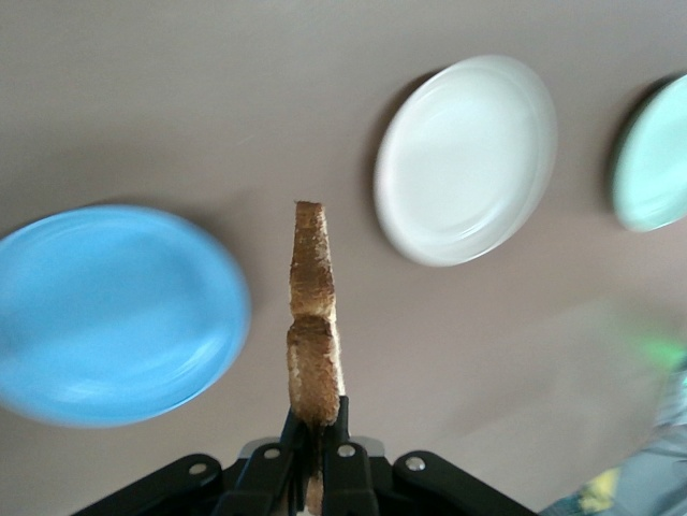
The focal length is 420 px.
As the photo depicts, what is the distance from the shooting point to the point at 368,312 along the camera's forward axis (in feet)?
1.52

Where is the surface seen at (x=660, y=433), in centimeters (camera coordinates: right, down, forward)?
(68.3, 37.3, 89.9)

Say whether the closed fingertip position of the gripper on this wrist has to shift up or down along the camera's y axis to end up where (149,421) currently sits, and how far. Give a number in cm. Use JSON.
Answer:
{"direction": "down", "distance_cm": 9.6}

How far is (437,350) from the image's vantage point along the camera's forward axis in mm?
528

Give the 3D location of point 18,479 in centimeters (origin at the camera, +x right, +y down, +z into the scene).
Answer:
(-30.3, 20.0, 38.2)

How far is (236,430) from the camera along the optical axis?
0.46 m

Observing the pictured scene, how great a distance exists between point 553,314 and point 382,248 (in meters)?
0.31

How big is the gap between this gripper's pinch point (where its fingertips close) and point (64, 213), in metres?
0.25

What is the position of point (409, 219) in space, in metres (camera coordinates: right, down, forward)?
(0.063, -0.043, 0.422)

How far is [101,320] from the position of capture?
1.142 feet

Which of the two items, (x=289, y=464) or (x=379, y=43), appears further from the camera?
(x=379, y=43)

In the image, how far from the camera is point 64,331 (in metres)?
0.34

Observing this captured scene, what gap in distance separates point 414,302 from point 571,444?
1.721ft

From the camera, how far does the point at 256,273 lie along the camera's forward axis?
0.39 m

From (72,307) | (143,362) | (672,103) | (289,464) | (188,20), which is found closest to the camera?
(289,464)

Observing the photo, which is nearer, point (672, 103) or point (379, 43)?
point (379, 43)

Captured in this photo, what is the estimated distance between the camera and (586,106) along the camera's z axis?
1.529ft

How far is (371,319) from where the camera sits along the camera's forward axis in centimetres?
46.8

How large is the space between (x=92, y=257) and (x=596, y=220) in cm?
57.8

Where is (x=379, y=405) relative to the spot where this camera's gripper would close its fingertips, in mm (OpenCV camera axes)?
(51, 119, 363)

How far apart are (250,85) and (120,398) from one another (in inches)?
11.72

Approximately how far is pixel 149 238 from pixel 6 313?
0.384 ft

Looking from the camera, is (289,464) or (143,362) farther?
(143,362)

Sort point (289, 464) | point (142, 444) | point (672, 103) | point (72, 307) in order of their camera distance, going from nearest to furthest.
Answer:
point (289, 464) < point (72, 307) < point (142, 444) < point (672, 103)

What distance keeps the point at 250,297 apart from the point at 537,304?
392 millimetres

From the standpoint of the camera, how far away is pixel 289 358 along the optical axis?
5.60 inches

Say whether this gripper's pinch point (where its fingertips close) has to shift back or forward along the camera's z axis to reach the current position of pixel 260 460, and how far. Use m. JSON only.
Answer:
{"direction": "back", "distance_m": 0.050}
